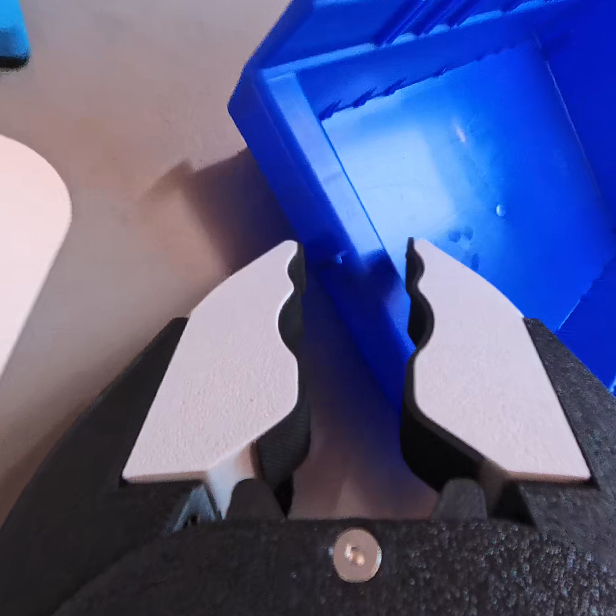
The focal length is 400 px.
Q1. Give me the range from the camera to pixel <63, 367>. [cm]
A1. About 14.0 cm from the camera.

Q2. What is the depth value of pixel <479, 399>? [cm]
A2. Maybe 7.2 cm.

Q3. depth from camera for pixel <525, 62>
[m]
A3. Around 0.262 m.

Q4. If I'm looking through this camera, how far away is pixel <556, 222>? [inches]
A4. Maybe 10.5 in.

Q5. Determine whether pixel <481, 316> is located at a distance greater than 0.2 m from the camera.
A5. No

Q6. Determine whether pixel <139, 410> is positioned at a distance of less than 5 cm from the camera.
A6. No

